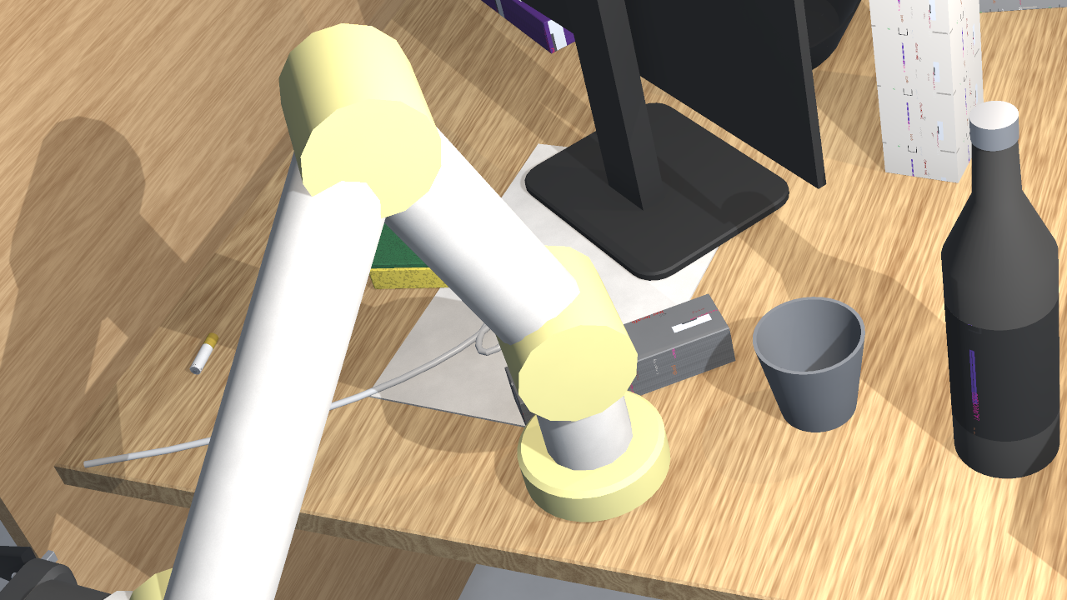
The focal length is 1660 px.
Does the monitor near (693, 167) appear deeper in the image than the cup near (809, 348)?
Yep.

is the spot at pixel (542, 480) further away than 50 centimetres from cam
Yep.

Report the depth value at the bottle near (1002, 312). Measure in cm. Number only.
110

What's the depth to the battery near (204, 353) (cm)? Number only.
150

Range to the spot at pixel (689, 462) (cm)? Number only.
129

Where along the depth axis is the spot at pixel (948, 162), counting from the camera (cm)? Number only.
145

